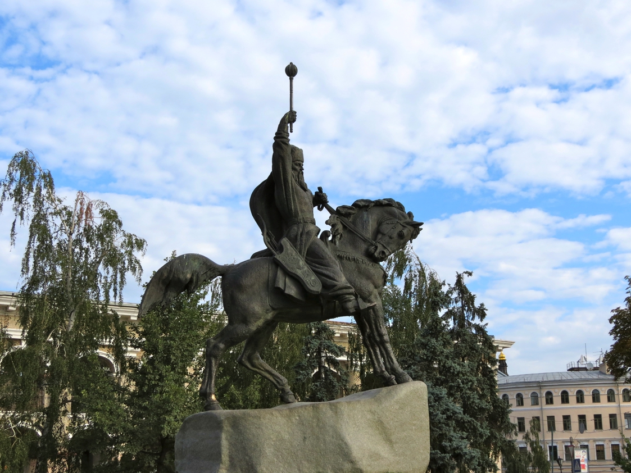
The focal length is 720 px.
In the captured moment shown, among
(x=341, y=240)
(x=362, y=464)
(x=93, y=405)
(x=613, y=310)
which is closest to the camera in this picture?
(x=362, y=464)

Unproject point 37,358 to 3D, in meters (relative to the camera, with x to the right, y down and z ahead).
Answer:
(-8.65, 3.80, 22.38)

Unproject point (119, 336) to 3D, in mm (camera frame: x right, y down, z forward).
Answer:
(-6885, 3513, 25331)

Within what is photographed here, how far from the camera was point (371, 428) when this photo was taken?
304 inches

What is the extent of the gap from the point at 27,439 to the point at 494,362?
1758 centimetres

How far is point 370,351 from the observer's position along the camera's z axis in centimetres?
884

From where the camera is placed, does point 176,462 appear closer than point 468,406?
Yes

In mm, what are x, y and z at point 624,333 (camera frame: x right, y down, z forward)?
(13567, 4256, 31573)

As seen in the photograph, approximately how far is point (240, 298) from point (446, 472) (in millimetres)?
16081

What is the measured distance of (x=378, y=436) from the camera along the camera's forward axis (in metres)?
7.74

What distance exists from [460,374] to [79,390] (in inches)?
493

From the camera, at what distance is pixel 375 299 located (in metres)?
8.84

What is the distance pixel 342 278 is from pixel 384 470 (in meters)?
2.21

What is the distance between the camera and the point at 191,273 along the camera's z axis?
336 inches

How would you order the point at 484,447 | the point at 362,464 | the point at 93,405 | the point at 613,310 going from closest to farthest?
the point at 362,464, the point at 93,405, the point at 484,447, the point at 613,310

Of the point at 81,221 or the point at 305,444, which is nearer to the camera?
the point at 305,444

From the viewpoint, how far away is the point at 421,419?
8156 mm

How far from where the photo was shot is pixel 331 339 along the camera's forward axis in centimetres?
2772

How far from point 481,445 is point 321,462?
18967mm

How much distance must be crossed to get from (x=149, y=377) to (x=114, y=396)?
4.47ft

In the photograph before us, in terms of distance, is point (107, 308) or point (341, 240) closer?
point (341, 240)

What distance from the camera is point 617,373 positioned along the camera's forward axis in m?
31.6

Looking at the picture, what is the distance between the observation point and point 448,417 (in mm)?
23186
